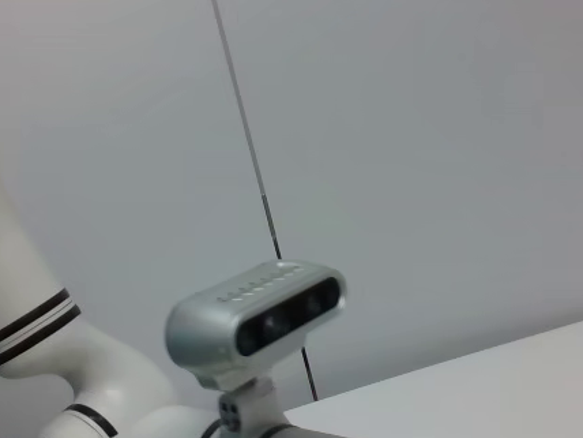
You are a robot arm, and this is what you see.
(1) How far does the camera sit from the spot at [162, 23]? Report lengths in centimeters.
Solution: 83 cm
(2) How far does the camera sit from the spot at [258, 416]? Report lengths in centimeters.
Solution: 43 cm
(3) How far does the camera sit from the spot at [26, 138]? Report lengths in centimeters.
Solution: 81 cm
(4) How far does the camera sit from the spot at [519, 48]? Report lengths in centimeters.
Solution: 89 cm
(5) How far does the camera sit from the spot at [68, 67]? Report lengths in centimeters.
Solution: 81 cm
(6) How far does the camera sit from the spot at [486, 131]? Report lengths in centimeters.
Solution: 89 cm
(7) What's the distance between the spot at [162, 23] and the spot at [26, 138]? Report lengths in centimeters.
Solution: 18 cm
